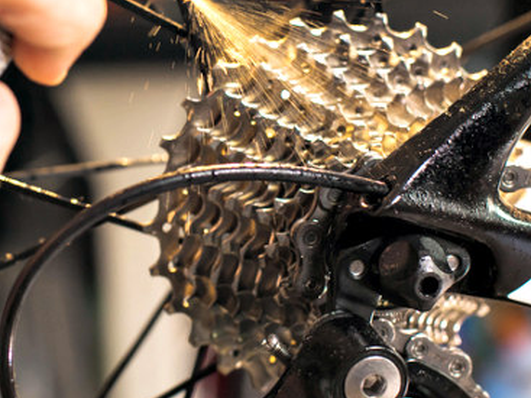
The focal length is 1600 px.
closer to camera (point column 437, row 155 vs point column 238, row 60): Point column 437, row 155
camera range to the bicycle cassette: 47.3 cm
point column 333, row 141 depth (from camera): 46.4 cm
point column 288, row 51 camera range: 51.6 cm
